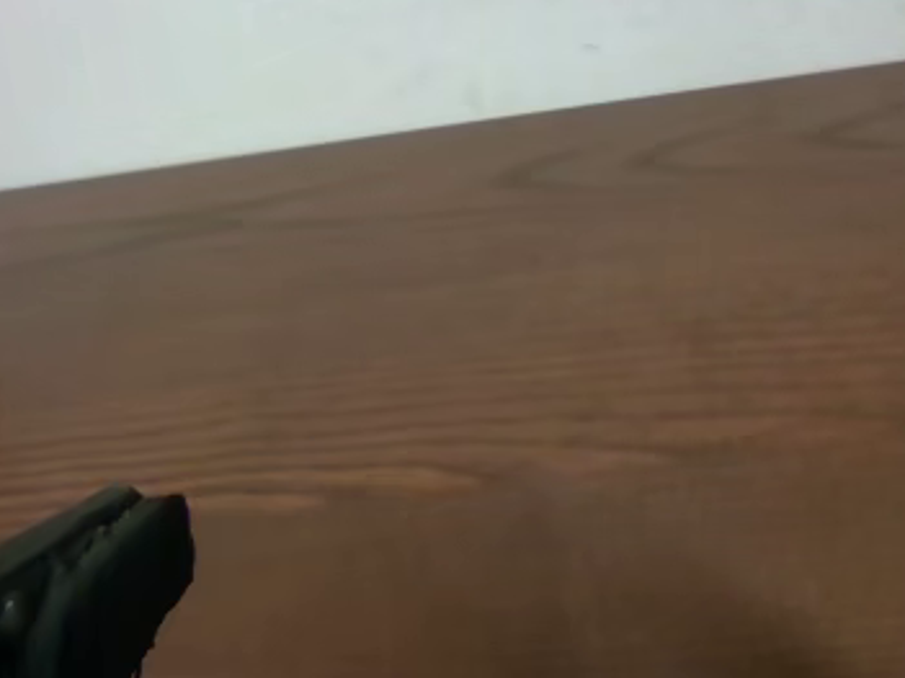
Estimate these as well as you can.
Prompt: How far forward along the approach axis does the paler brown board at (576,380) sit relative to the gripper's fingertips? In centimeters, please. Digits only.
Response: 23.2

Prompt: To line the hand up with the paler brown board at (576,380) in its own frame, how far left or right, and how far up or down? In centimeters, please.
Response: 0.1 to the left, 14.4 down

